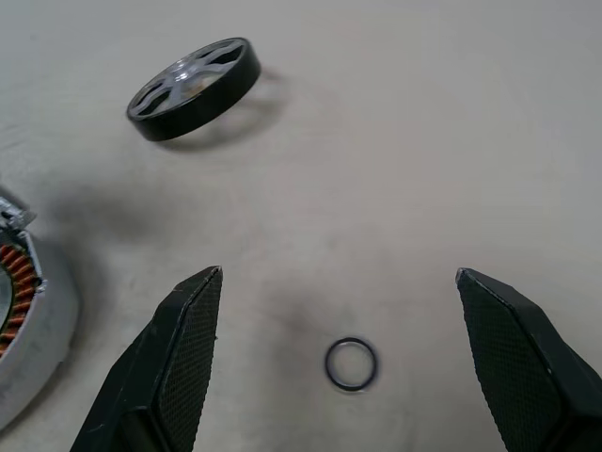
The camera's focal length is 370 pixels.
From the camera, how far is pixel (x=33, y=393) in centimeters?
~13.2 centimeters
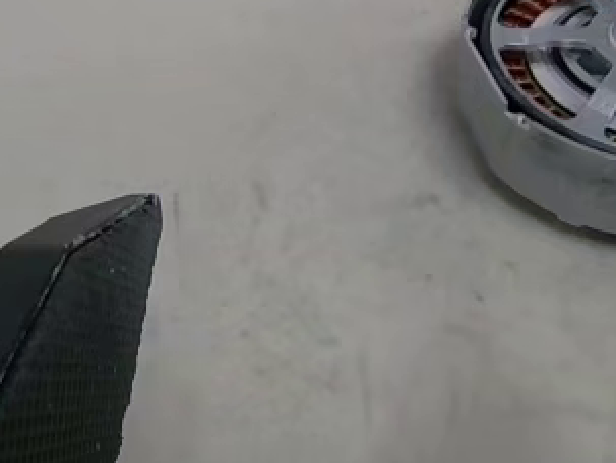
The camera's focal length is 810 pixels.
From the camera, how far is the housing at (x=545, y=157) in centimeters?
~16.7 centimeters
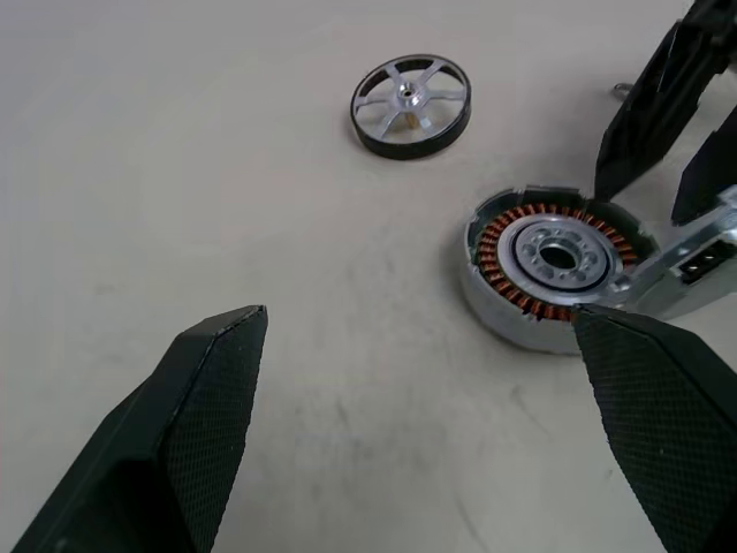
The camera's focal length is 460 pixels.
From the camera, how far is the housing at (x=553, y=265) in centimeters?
~20.1 centimeters
